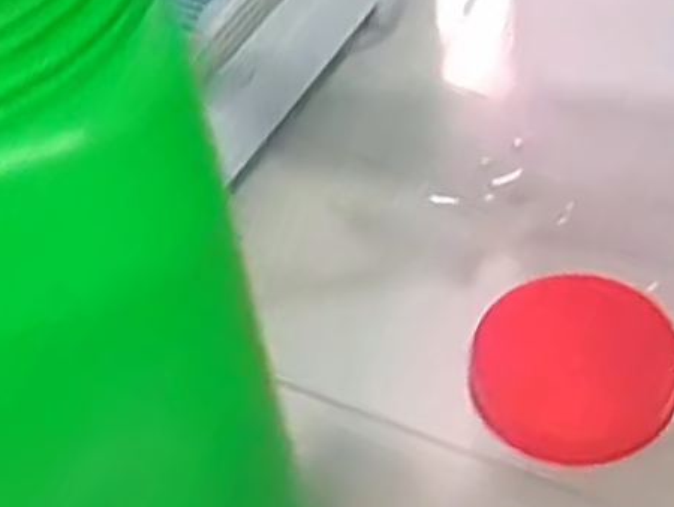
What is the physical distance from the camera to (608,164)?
0.810 m

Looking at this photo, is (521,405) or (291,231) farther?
(291,231)

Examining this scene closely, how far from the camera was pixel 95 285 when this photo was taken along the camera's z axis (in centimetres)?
30.6

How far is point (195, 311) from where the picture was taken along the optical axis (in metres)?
0.337

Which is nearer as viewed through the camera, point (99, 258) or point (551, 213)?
point (99, 258)

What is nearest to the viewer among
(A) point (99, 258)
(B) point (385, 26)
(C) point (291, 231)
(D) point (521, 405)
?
(A) point (99, 258)

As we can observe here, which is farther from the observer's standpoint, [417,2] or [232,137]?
[417,2]

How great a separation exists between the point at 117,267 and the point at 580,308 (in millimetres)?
440

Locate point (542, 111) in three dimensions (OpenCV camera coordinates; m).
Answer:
(0.149, -0.102, 0.855)

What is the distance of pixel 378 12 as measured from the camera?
90.2 centimetres

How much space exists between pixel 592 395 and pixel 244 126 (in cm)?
28.9

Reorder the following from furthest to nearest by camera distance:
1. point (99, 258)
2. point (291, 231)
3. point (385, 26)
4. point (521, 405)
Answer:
point (385, 26) > point (291, 231) > point (521, 405) > point (99, 258)

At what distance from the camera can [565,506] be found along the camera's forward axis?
2.092ft

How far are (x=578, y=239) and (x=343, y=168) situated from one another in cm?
16.5

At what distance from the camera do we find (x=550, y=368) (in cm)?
67.9

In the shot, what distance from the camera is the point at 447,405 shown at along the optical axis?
68.1 cm

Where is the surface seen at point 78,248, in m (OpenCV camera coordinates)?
(-0.063, -0.001, 0.299)

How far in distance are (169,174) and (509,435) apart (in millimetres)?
403

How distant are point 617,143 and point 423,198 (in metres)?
0.144

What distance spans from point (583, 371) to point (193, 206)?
412 mm

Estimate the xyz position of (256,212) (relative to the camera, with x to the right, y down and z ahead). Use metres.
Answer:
(-0.052, -0.027, 0.789)

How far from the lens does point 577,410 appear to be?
0.663 m

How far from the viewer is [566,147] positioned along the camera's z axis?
830 millimetres
